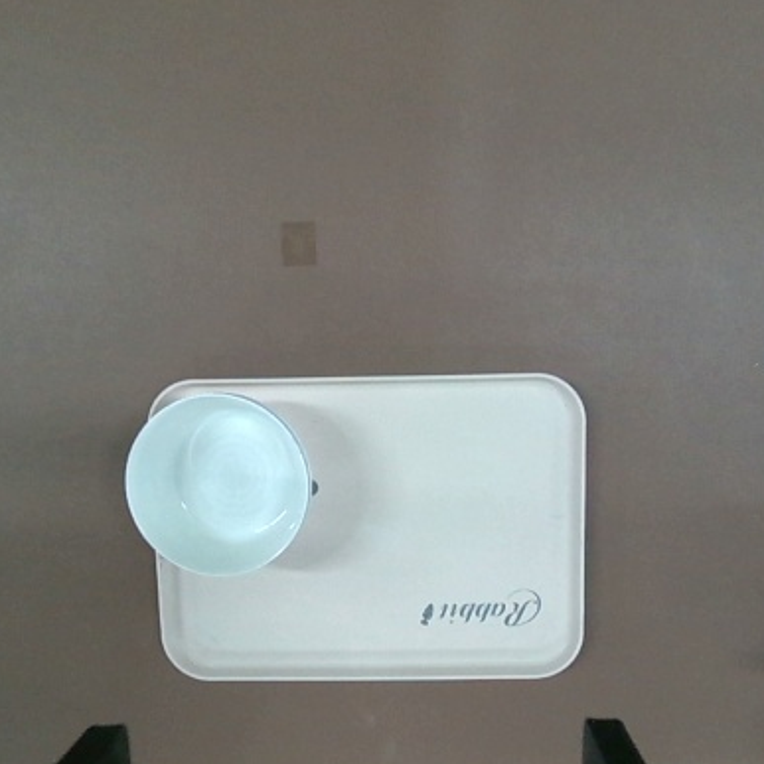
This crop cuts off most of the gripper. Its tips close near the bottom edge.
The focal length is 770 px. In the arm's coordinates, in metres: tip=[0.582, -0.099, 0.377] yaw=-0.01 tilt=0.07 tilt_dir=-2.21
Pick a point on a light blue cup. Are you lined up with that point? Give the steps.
Light blue cup: pixel (216, 462)
Spot straight below the gripper: (416, 457)
Offset right in the picture: about -0.138 m
Offset up in the picture: about 0.001 m
Picture right, in the arm's axes = (cos(yaw), sin(yaw)) = (cos(-0.01), sin(-0.01)) = (1.000, -0.010)
Picture up, in the arm's axes = (-sin(yaw), cos(yaw)) = (0.010, 1.000)
Move = offset right * picture right + offset up * picture up = -0.138 * (1.000, -0.010) + 0.001 * (0.010, 1.000) = (-0.138, 0.002) m
Goal = tip + move = (0.582, -0.099) + (-0.138, 0.002) = (0.444, -0.097) m
Length of the move = sqrt((-0.138)^2 + 0.002^2) = 0.138 m
Lined up (within 0.02 m)? 0.138 >= 0.02, so no
